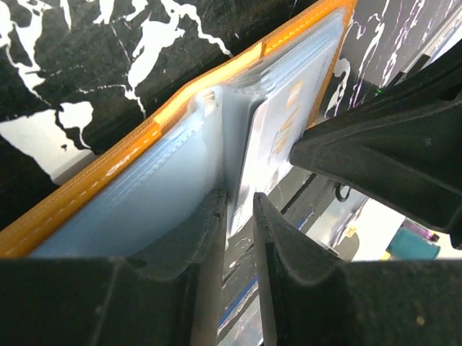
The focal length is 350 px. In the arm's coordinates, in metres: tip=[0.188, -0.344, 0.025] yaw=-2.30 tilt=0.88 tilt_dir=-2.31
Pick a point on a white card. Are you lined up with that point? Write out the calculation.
White card: pixel (266, 138)
Where the gripper would land, going straight down: (236, 195)
Error right in the image ≈ 0.012 m
Error up in the image ≈ 0.029 m
Image right, in the arm's axes = (cos(yaw), sin(yaw)) = (cos(-2.30), sin(-2.30)) = (-0.666, -0.746)
Image up, in the arm's axes = (-sin(yaw), cos(yaw)) = (0.746, -0.666)
Move = error right × image right + error up × image up = 0.012 × (-0.666, -0.746) + 0.029 × (0.746, -0.666) = (0.014, -0.028) m
Target = tip + move = (0.188, -0.344) + (0.014, -0.028) = (0.202, -0.372) m
Distance to move = √(0.014² + (-0.028)²) = 0.031 m
Lined up (within 0.02 m)? 0.031 ≥ 0.02, so no
